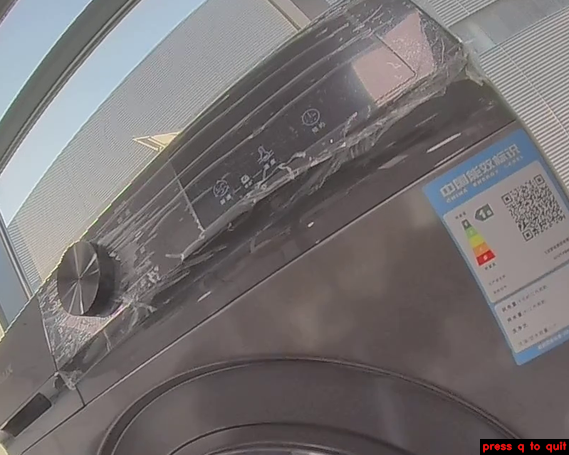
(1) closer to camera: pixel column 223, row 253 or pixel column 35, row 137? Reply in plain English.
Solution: That would be pixel column 223, row 253.
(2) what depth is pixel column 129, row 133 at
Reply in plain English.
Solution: Depth: 1.265 m.
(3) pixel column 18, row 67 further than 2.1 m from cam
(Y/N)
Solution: N.
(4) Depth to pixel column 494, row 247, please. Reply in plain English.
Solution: 0.192 m.
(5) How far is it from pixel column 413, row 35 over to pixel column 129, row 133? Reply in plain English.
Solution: Roughly 1.235 m.
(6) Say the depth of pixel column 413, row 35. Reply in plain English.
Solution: About 0.211 m.
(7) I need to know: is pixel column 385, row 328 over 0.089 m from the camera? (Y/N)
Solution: Y.
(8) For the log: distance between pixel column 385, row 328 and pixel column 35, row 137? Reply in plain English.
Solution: About 1.687 m apart.
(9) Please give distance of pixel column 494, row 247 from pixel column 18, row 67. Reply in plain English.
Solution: Best guess: 1.959 m.
